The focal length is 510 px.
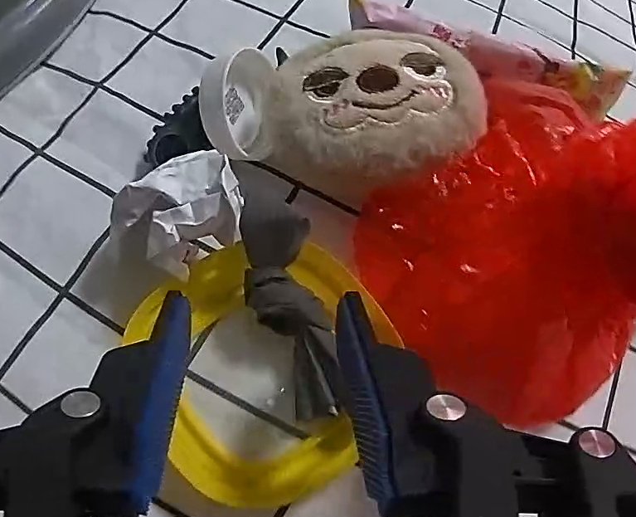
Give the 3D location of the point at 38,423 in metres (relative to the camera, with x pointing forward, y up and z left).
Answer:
(0.069, -0.028, 0.043)

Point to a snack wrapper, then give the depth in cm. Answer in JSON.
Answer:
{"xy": [546, 65], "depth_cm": 18.2}

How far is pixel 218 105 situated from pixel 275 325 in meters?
0.07

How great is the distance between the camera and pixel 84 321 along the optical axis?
148 mm

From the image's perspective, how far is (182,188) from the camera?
0.441 feet

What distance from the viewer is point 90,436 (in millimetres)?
70

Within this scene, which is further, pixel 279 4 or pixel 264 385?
pixel 279 4

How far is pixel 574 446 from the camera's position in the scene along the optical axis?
0.240 ft

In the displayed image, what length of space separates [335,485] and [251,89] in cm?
12.8

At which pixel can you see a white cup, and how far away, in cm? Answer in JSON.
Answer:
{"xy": [239, 113], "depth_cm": 15.9}

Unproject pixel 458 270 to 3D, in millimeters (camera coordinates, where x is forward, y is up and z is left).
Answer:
(137, -4, -38)

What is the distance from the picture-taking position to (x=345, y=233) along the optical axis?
17.6 centimetres

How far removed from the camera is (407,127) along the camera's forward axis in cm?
14.7

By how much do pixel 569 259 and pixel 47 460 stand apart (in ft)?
0.37

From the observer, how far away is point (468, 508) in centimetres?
6.1

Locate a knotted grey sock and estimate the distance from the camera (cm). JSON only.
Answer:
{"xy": [284, 291], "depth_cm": 14.2}

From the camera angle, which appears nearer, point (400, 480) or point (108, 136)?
point (400, 480)

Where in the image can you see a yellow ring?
(259, 474)

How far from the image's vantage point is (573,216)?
0.10 m

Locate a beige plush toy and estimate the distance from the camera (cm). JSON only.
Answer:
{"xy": [376, 109], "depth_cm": 14.9}

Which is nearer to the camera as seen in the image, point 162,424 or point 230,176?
point 162,424

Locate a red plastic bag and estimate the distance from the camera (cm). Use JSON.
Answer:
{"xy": [550, 250], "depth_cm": 12.1}

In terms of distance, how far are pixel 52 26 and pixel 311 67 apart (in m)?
0.12
